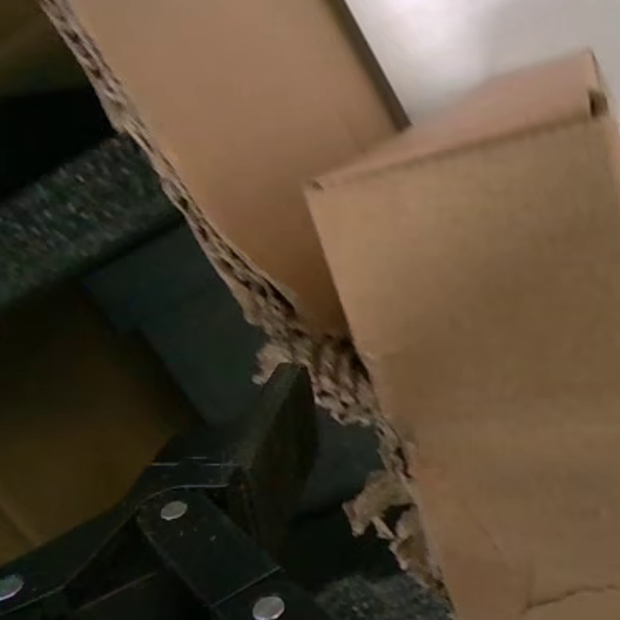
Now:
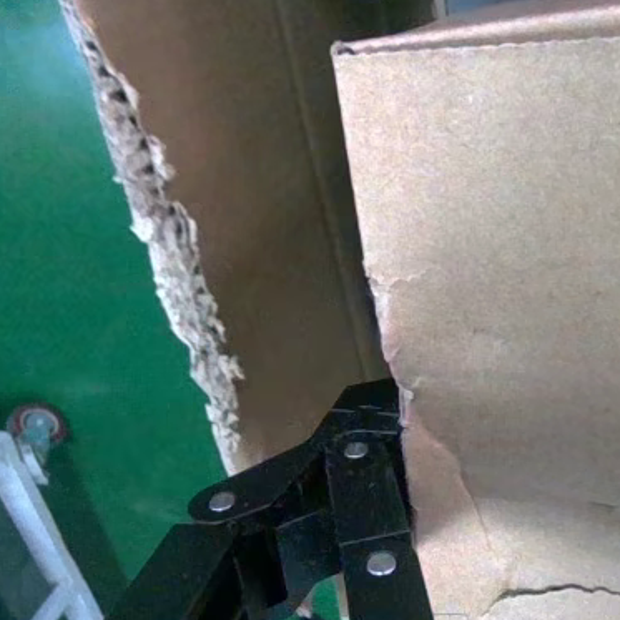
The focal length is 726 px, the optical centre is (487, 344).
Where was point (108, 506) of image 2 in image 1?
out of view
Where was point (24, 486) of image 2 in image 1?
out of view
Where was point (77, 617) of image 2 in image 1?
out of view
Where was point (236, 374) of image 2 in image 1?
out of view
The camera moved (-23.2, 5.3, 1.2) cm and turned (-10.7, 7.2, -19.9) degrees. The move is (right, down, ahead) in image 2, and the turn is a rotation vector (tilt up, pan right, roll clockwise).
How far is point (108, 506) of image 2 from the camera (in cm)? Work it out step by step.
Match in image 1: out of view, so can't triangulate
Depth by eye ≈ 162.7 cm
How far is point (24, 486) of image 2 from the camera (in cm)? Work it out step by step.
Match in image 1: out of view, so can't triangulate
Depth by eye ≈ 134.7 cm
